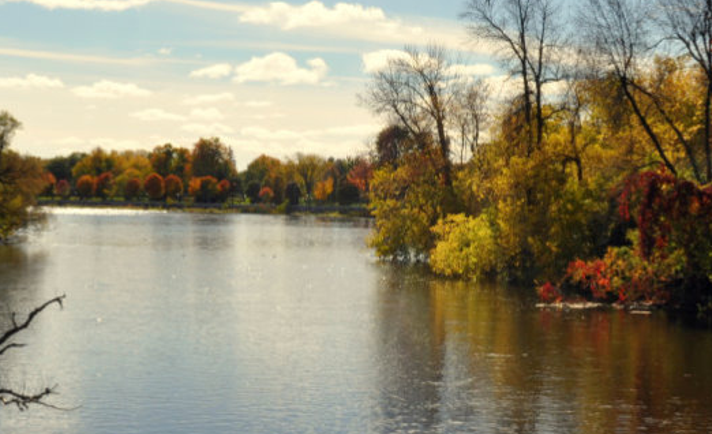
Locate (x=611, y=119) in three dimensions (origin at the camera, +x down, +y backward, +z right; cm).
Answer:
(-594, -6585, 1561)

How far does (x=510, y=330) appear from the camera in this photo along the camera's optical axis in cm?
3961

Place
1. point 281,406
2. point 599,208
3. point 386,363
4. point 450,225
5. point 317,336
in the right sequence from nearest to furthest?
point 281,406
point 386,363
point 317,336
point 599,208
point 450,225

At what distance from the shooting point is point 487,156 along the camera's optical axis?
65527mm

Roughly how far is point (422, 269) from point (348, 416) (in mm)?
45272

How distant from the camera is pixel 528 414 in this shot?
2488cm

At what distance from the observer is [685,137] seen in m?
55.6

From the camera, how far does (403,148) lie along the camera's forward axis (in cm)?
7972

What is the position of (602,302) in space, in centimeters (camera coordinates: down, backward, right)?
(388, -4887, 1121)

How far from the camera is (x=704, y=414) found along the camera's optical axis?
977 inches

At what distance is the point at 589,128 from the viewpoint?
2631 inches

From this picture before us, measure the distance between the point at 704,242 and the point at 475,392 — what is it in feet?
64.0

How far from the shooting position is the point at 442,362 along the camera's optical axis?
32.5m

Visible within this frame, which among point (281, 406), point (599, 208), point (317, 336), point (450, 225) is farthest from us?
point (450, 225)

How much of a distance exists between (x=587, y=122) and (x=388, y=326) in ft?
127

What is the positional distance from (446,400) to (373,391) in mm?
2179

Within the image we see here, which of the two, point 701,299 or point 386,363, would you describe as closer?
point 386,363

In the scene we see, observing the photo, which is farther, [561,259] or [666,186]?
[561,259]

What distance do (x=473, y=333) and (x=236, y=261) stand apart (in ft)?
132

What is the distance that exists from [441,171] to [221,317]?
33.6 meters

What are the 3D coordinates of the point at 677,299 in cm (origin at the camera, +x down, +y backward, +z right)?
(353, -4580, 1374)

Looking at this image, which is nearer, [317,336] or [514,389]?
[514,389]

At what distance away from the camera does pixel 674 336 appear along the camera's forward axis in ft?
125
